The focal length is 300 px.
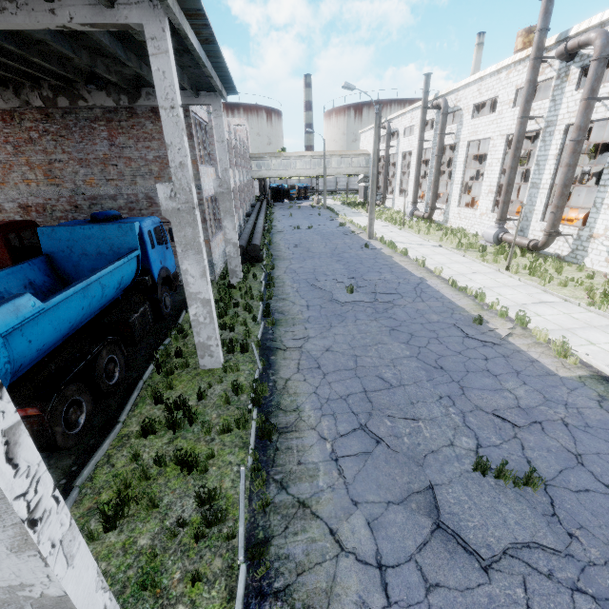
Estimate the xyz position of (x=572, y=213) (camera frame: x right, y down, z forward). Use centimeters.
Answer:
(1710, -580, 1944)

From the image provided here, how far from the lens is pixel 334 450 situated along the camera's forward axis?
19.5ft

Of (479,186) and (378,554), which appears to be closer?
(378,554)

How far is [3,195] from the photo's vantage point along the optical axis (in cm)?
1316

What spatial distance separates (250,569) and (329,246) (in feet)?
64.5

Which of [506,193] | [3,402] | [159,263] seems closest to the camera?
[3,402]

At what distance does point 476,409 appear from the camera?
681cm

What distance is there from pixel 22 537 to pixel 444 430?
6497 mm

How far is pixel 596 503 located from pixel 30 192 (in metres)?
20.2

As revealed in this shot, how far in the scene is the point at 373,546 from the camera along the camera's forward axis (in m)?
4.39

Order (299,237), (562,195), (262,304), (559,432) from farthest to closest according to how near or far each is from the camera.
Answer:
(299,237)
(562,195)
(262,304)
(559,432)

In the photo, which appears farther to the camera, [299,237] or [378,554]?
[299,237]

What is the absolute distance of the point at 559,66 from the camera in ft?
54.6

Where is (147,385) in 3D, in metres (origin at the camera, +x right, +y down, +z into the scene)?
(-4.13, 2.13, 7.98)

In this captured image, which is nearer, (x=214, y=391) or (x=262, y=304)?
(x=214, y=391)

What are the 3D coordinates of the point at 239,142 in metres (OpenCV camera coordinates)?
(-6.99, -17.40, 32.66)

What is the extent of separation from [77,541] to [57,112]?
15.9m

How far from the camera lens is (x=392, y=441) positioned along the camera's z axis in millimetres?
6031

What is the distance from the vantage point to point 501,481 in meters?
5.23

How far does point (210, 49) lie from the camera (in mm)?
7895

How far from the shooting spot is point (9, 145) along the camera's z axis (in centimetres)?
1248

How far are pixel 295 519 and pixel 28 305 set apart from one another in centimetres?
562

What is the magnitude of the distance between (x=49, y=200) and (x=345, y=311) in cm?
1380
